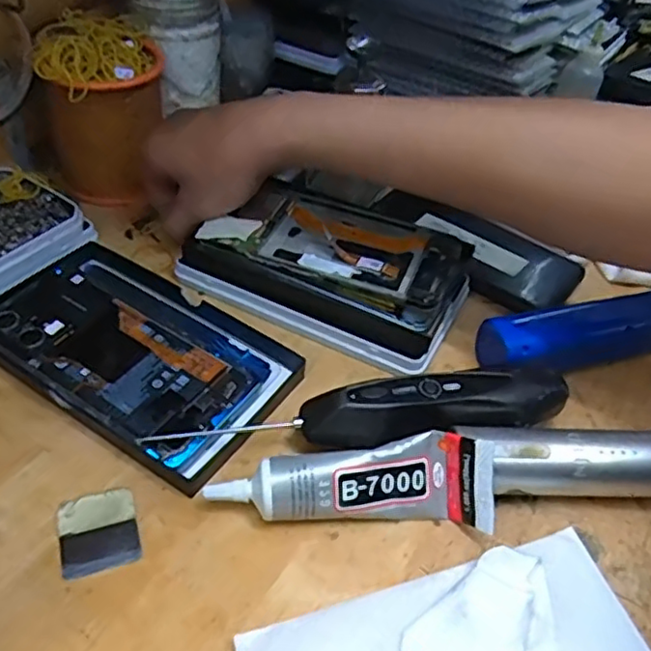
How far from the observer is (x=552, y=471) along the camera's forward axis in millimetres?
322

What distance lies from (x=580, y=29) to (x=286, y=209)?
0.38 metres

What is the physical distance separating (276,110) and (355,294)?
0.385ft

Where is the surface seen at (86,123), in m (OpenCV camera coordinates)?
(-0.164, -0.139, 0.446)

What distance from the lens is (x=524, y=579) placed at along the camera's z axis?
0.29 meters

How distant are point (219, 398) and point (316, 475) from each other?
0.259 ft

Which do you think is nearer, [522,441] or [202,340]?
[522,441]

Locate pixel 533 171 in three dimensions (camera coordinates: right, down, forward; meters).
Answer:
(0.104, -0.077, 0.325)

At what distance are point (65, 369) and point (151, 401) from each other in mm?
53

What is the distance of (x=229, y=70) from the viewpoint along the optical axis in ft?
1.89

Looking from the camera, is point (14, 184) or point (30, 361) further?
point (14, 184)

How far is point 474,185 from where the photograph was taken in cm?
34.8

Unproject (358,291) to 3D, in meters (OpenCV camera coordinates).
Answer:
(0.020, -0.021, 0.394)

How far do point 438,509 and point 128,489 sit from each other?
0.15 meters

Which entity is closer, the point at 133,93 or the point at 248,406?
the point at 248,406

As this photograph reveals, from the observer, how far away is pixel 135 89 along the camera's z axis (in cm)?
44.5

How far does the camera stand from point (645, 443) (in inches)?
13.06

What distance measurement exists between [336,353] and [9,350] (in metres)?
0.19

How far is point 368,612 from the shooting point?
0.28 m

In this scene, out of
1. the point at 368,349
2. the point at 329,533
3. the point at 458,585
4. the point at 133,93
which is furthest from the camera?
the point at 133,93

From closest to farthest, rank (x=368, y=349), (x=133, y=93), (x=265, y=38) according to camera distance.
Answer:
(x=368, y=349) < (x=133, y=93) < (x=265, y=38)

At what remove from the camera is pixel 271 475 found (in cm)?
30.4

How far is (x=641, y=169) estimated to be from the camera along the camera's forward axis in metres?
0.30
